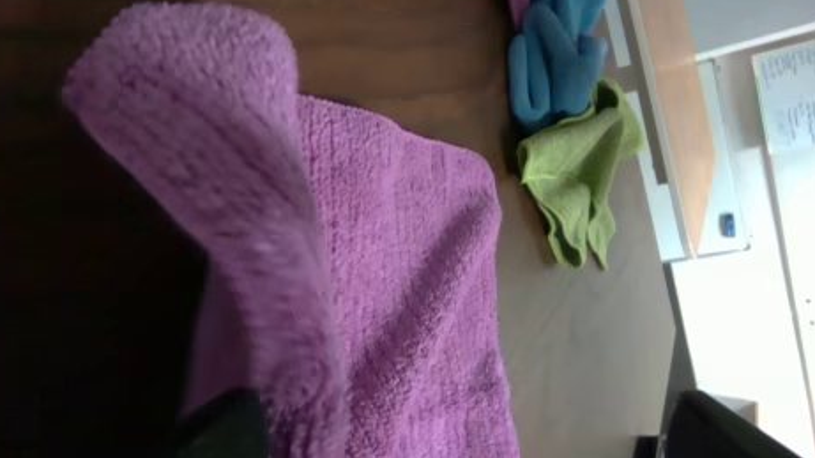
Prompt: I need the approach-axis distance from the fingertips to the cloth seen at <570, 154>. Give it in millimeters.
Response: 357mm

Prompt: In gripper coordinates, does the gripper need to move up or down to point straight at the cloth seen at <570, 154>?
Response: down

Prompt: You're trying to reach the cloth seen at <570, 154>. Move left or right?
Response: right

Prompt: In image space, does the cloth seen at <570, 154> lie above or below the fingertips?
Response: above

